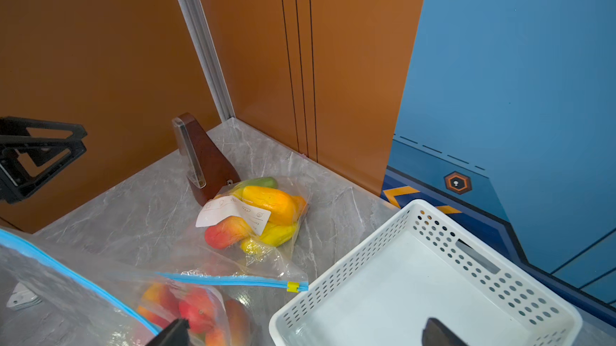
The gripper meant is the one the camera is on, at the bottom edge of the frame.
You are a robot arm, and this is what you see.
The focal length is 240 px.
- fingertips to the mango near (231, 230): 38.1 centimeters
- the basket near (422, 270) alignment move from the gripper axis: 21.6 centimeters to the right, 22.8 centimeters down
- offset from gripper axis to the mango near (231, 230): 14.3 centimeters to the left, 16.8 centimeters down
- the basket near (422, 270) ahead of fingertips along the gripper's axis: 28.0 centimeters
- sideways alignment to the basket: 21.6 centimeters to the right
